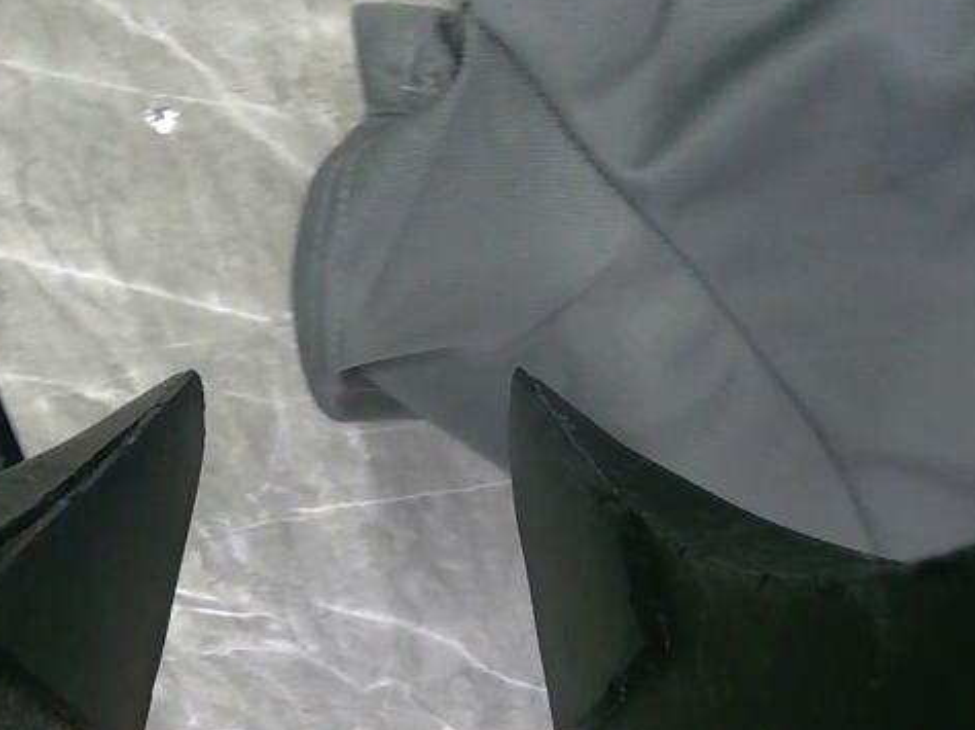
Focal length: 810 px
Input: What distance lies between the grey cloth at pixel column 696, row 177 and the tips of the gripper? (Unit: mm)
Output: 93
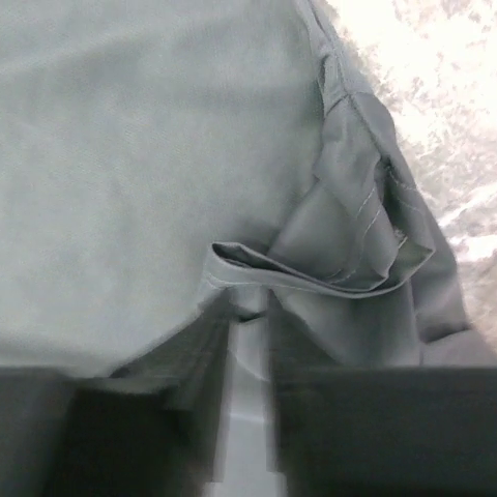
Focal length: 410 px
Input: What distance lies between the grey cloth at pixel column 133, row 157 and the tips of the gripper? (Unit: mm)
Output: 83
